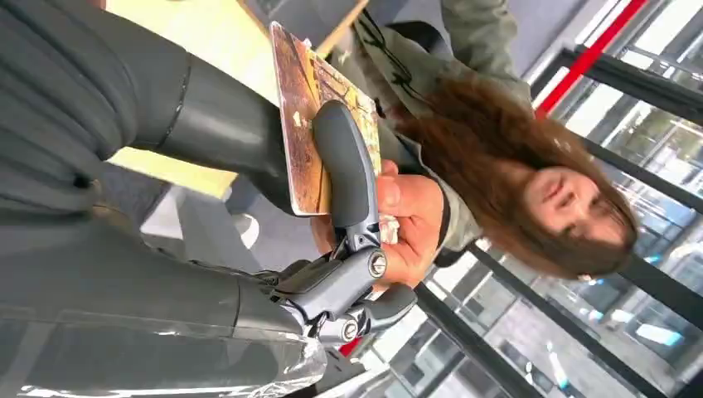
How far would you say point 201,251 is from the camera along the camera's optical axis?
1366mm

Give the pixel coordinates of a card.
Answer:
(299,149)

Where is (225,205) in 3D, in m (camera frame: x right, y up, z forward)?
(-0.618, -0.019, 1.757)

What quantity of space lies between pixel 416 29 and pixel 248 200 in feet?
4.114

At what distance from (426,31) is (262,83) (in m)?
0.527

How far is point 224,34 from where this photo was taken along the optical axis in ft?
1.581

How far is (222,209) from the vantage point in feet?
5.307

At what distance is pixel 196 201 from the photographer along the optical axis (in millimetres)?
1512

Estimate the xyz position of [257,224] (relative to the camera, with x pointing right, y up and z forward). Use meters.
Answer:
(-0.538, -0.131, 2.041)

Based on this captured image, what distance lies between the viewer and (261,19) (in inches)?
19.38

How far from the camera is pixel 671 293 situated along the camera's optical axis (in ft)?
4.783

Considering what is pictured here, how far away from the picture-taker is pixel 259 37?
52.2 centimetres

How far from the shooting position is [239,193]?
176.0 cm
